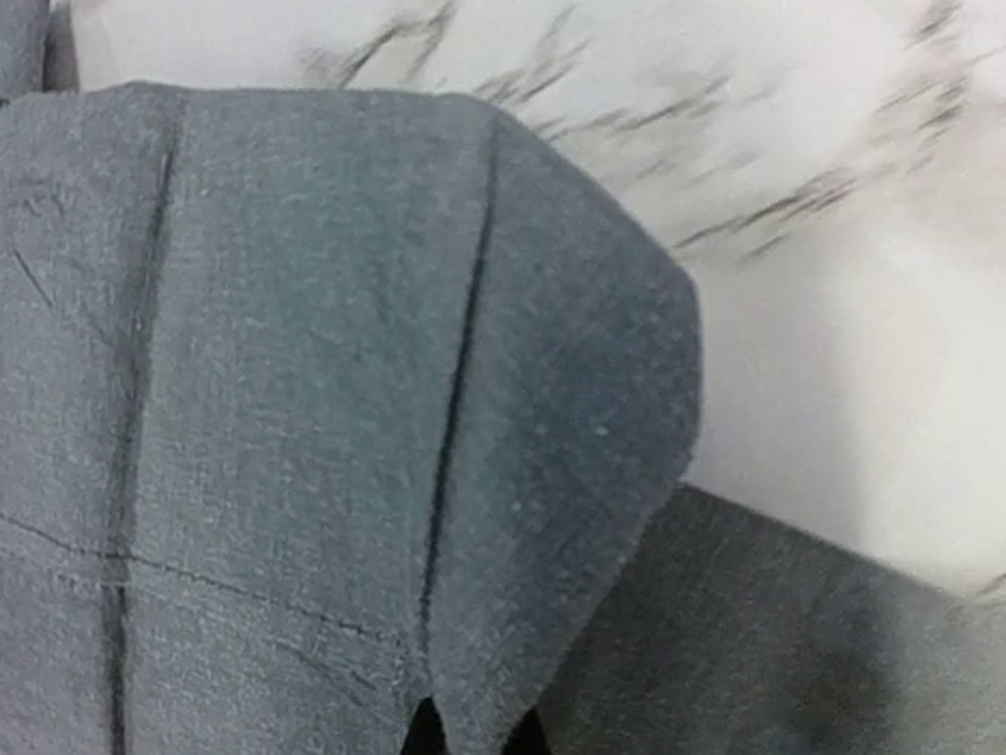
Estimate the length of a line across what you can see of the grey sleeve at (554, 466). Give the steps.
Physical size ~ 3.6 cm
Edge pixels: (443, 450), (673, 484)
Apparent size = sqrt((673 - 443)**2 + (484 - 450)**2) = 232 px
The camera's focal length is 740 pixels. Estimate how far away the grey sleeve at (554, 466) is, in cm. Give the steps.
Distance = focal length * physical size / apparent size = 740 * 3.6 / 232 = 11.5 cm
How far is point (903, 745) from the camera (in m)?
0.094
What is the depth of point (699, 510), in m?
0.111
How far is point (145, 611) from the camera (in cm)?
12.7
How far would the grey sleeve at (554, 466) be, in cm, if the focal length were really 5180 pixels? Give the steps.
Distance = focal length * physical size / apparent size = 5180 * 3.6 / 232 = 80.4 cm
